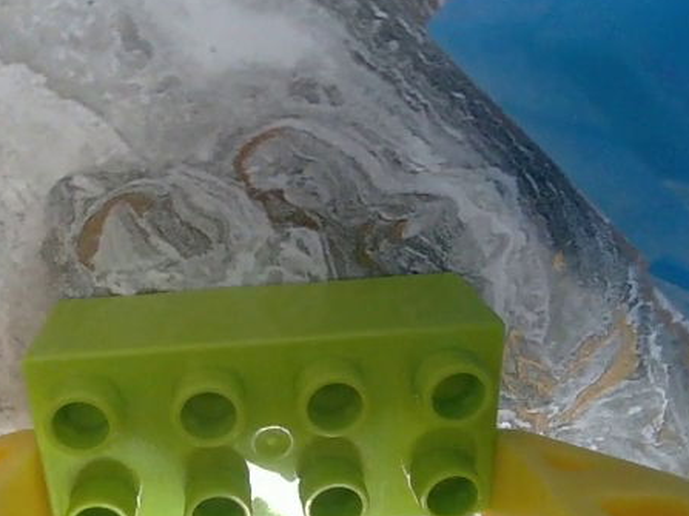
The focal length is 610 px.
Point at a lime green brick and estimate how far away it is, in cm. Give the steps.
Position in the image: (216, 415)
Endpoints: (35, 430), (496, 394)
Span in pixels = √((496 - 35)² + (430 - 394)²) = 462 px
Real span ≈ 6.2 cm
Depth = focal length · real span / span in pixels = 610 · 6.2 / 462 = 8.2 cm
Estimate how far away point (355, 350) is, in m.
0.080
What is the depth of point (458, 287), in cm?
9.1
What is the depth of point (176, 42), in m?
0.084
